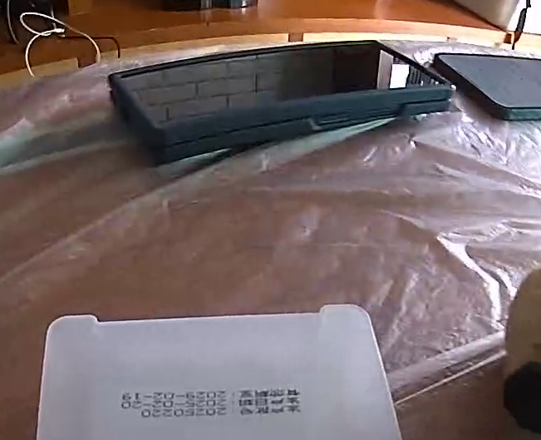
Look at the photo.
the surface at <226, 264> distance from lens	165 mm.
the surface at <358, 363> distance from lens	116 mm.
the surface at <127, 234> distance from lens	170 mm.
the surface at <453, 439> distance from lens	128 mm.
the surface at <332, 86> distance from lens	233 mm.
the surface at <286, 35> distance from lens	1125 mm.
